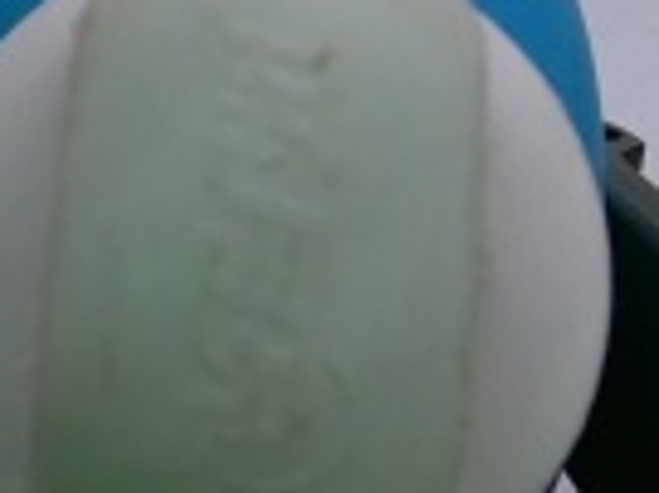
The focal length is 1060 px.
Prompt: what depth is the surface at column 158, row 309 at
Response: Estimated at 0.066 m.

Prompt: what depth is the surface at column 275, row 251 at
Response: Estimated at 0.066 m.

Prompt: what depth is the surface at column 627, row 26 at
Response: Estimated at 0.462 m.

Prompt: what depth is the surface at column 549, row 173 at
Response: Estimated at 0.072 m.

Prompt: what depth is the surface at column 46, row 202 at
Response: Estimated at 0.066 m.

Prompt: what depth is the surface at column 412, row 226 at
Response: Estimated at 0.067 m.

